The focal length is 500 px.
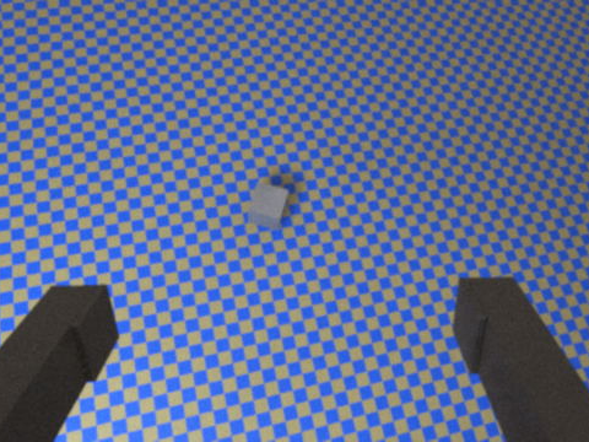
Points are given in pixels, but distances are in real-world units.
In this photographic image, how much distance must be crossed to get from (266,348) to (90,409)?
123 millimetres

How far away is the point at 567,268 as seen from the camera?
409mm

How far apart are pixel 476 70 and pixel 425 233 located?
0.18 meters

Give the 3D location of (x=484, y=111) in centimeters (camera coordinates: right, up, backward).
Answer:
(17.8, 10.3, -46.0)

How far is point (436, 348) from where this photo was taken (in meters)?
0.38

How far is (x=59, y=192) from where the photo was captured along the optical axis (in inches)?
15.60

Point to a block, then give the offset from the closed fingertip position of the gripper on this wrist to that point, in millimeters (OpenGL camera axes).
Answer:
(268,205), offset (-17, 37, -233)

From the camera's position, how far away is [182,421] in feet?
1.13

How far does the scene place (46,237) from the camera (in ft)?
1.25

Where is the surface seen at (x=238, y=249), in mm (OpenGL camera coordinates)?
(-43, -22, -391)

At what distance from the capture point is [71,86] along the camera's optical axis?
1.415ft

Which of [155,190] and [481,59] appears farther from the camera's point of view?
[481,59]

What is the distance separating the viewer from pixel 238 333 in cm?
36.8

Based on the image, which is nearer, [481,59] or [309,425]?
[309,425]

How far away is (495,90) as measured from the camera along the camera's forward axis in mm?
471

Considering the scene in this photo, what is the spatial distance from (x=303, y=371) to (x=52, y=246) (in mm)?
207

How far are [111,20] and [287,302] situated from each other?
0.30 meters

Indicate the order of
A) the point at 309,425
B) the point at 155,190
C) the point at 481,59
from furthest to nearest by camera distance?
the point at 481,59 > the point at 155,190 > the point at 309,425
